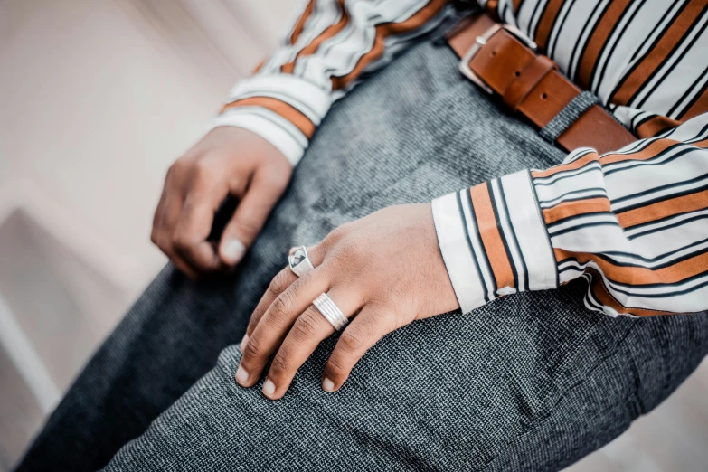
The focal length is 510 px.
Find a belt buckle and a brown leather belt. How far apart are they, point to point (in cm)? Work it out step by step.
Belt buckle: at (484, 42), depth ≈ 42.2 cm
Brown leather belt: at (530, 82), depth ≈ 39.5 cm
Gap across the image ≈ 5.0 cm
Depth gap = 42.2 − 39.5 = 2.7 cm
Distance = √(gap across the image² + depth gap²) = √(5.0² + 2.7²) = 5.7 cm
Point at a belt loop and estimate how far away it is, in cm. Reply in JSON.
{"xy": [568, 116], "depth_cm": 38.4}
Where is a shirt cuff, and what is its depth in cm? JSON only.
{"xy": [494, 240], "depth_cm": 32.9}
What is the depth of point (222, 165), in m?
0.431
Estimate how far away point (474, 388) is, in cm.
33.5
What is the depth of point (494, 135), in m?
0.397
